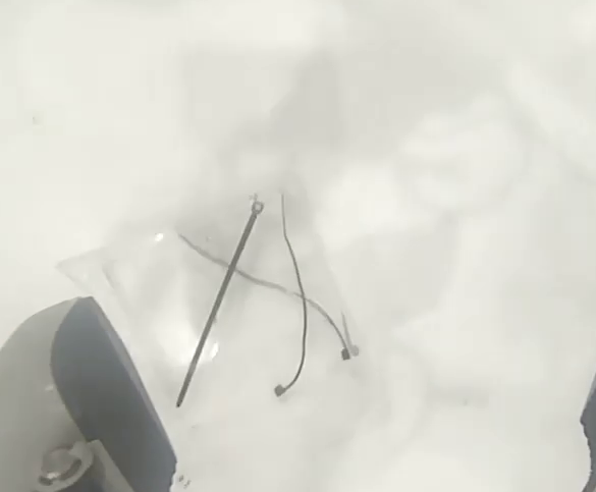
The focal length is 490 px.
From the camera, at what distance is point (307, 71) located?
9.27 inches

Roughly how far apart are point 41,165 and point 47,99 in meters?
0.028

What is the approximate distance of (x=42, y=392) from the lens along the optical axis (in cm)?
8.4

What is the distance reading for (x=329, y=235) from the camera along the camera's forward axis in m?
0.235

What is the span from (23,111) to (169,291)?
95 millimetres

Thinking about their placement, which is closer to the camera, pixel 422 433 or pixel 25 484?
pixel 25 484

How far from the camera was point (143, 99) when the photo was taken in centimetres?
23.1

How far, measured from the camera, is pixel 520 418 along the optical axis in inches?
9.54

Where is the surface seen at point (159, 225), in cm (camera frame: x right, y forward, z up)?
(-6.1, 23.1, 0.8)

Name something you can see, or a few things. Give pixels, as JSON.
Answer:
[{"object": "clear plastic bag", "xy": [117, 273]}]

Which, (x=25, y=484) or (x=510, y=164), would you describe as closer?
(x=25, y=484)

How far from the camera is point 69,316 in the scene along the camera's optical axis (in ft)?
0.323

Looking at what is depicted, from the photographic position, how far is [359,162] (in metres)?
0.236

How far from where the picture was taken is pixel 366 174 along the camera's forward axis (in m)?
0.237

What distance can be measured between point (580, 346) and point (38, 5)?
0.304m

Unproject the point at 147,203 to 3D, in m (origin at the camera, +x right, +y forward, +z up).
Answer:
(-0.066, 0.231, 0.018)
